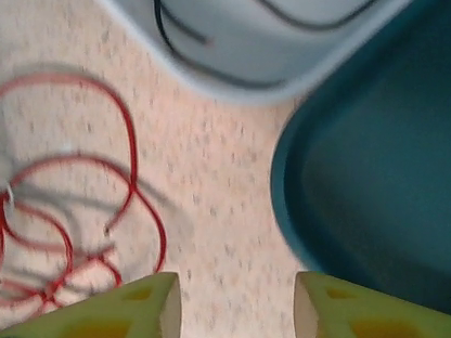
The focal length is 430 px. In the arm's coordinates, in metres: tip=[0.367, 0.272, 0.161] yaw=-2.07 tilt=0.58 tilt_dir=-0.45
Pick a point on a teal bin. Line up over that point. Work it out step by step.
Teal bin: pixel (425, 143)
Spot straight below the gripper: (245, 229)
Offset right in the image ≈ 0.101 m
Offset up in the image ≈ 0.047 m
Image right, in the arm's axes = (cos(yaw), sin(yaw)) = (cos(-2.07), sin(-2.07)) = (-0.479, -0.878)
Image up, in the arm's axes = (-sin(yaw), cos(yaw)) = (0.878, -0.479)
Move = offset right × image right + offset up × image up = 0.101 × (-0.479, -0.878) + 0.047 × (0.878, -0.479) = (-0.007, -0.111) m
Target = tip + move = (0.367, 0.272) + (-0.007, -0.111) = (0.360, 0.161) m
Length of the move = √((-0.007)² + (-0.111)²) = 0.111 m
Lined up to begin with (within 0.02 m)? 0.111 ≥ 0.02, so no
